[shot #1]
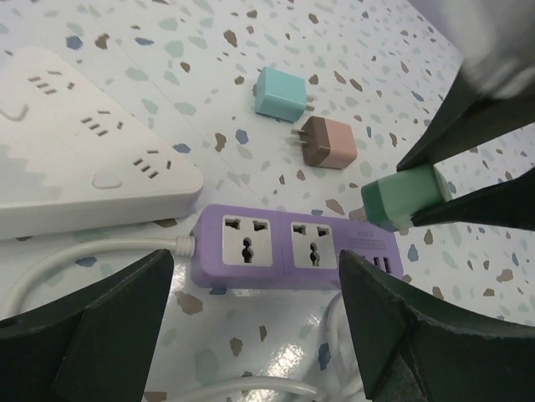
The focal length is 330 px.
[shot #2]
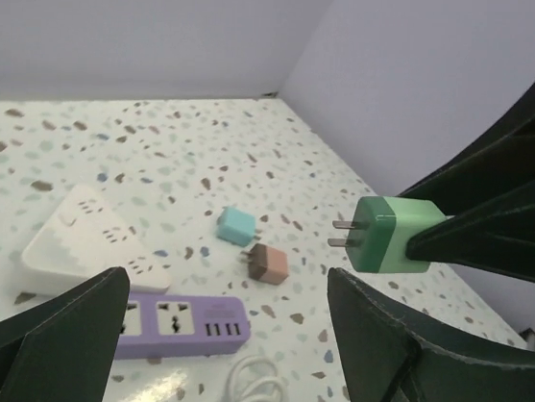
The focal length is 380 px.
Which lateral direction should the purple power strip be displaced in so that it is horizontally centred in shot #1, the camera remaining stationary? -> left
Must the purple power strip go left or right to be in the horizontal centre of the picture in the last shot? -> right
